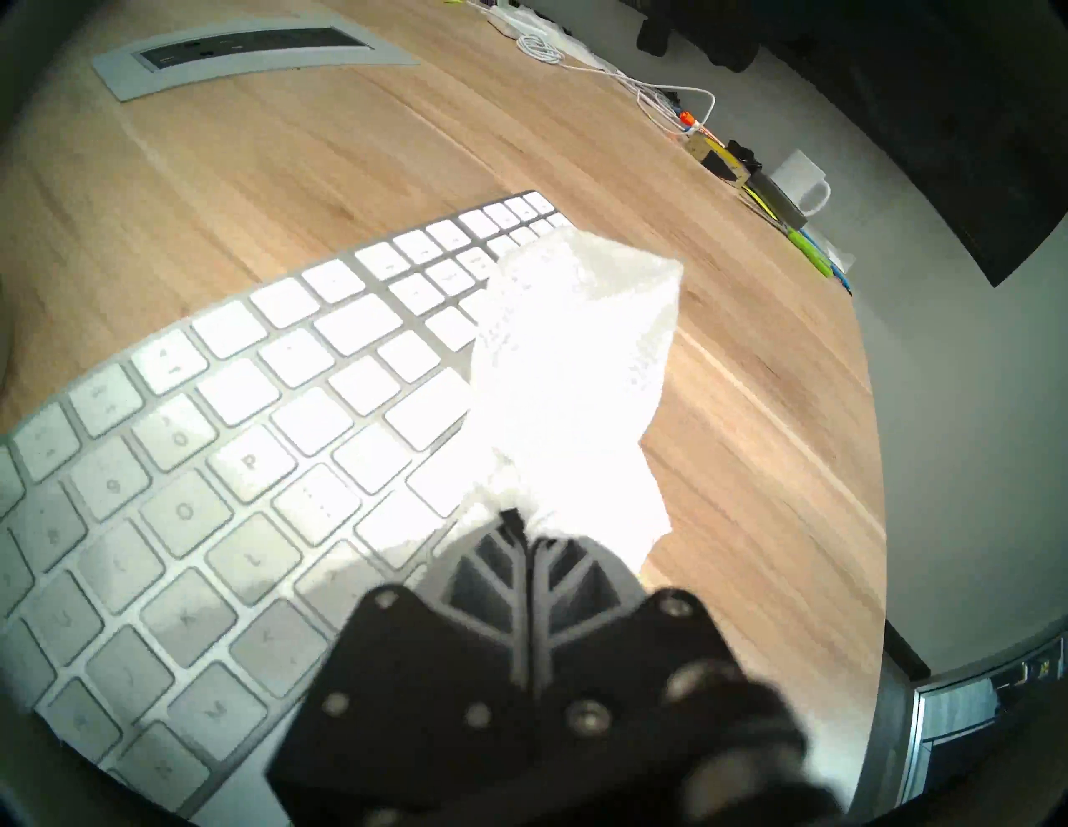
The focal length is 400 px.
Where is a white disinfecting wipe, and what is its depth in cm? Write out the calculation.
Pixel: (571, 370)
Endpoints: (473, 392), (659, 401)
Size in pixels = sqrt((659 - 473)^2 + (401 - 392)^2) = 186 px
Actual size: about 6.2 cm
Depth = focal length * actual size / size in pixels = 400 * 6.2 / 186 = 13.3 cm
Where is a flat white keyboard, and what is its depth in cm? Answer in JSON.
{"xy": [259, 438], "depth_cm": 9.7}
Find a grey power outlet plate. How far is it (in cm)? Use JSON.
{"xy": [255, 52], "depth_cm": 21.1}
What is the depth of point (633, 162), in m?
0.392
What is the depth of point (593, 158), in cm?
34.4
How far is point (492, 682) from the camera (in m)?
0.057
